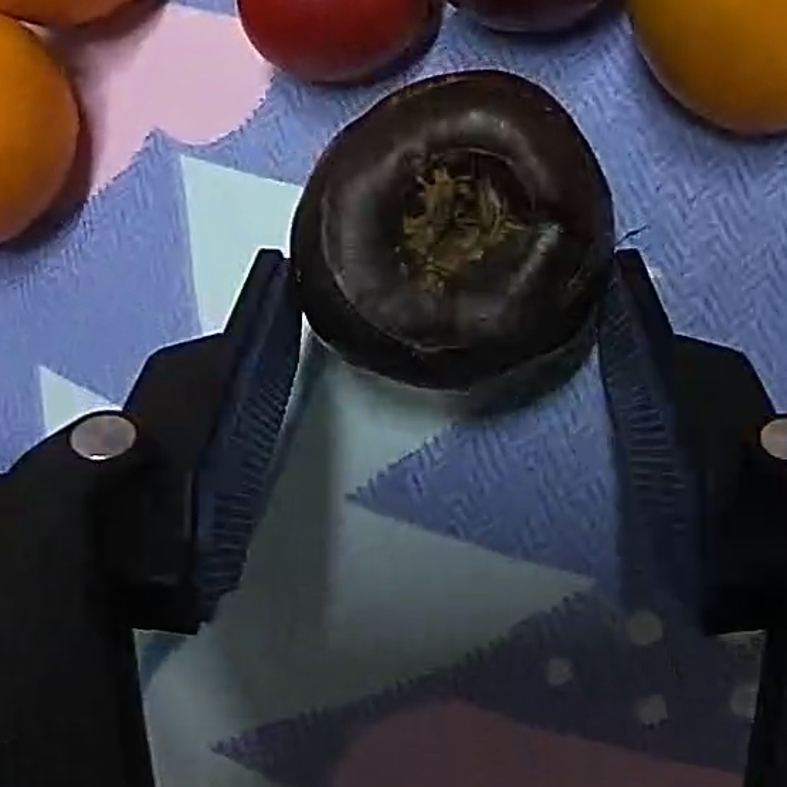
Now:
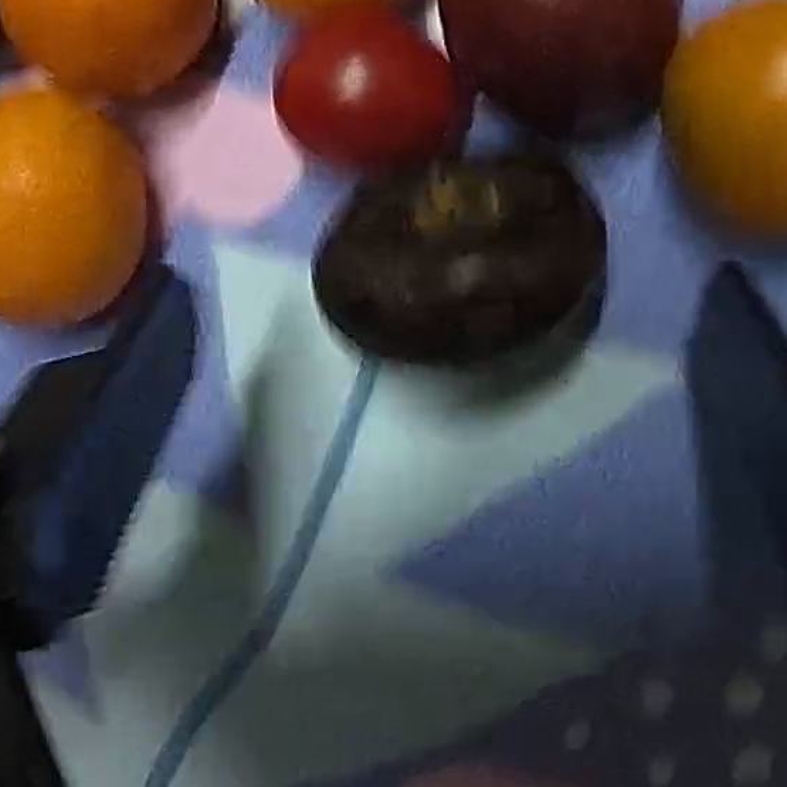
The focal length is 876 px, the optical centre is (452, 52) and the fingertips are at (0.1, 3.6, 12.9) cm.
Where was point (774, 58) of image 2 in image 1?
out of view
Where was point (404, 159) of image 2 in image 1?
[365, 63]
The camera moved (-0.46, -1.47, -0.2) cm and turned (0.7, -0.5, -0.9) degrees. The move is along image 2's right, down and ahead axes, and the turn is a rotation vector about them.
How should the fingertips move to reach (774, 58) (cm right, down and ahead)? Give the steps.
Same point in image 1: out of view, so can't triangulate
Depth by eye ~ 11.4 cm
Right of the camera ~ 4.4 cm
Down from the camera ~ 0.1 cm
Offset = (right, down, depth) - fingertips = (4.4, 0.1, 11.4) - (0.1, 3.6, 12.9) = (4.3, -3.5, -1.5) cm
Would closing now pinch that exact spot? no
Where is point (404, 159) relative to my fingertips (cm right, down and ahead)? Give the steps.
Same point in image 1: (365, 63)
Lens distortion: small
With the camera's turn undone = (365, 63) rotated by (-0.7, 0.5, 0.9) degrees = (372, 72)
Shift in y = 72 - 159 = -87 px
Pixels from centre = 72 - 52 = 20 px
Depth = (focal length * move down - pixels from centre * move ahead) / shift = (876 * (-1.47) - 20 * (-0.2)) / (-87) = (-1287.72 - (-4)) / (-87) = -1283.72 / (-87) = 14.8 cm
Right of the camera = (x - centre x) * depth / focal length = (404 - 452) * 14.8 / 876 = -0.8 cm
Down from the camera = (y - centre y) * depth / focal length = (159 - 52) * 14.8 / 876 = 1.8 cm
Offset = (right, down, depth) - fingertips = (-0.8, 1.8, 14.8) - (0.1, 3.6, 12.9) = (-0.9, -1.8, 1.9) cm
Would closing now pinch that exact spot? no
